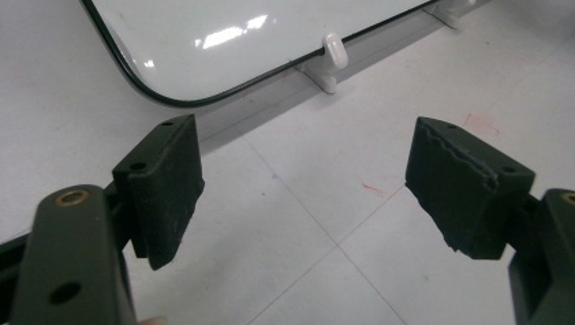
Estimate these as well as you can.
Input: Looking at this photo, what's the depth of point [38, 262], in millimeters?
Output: Estimated at 53 mm.
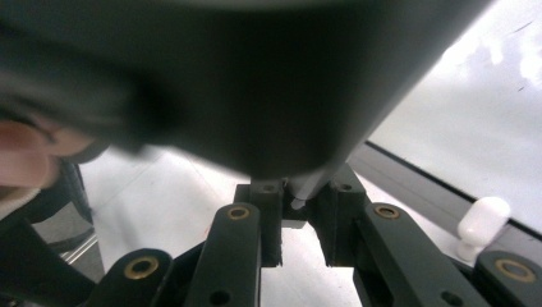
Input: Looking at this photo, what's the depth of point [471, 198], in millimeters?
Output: Estimated at 126 mm.
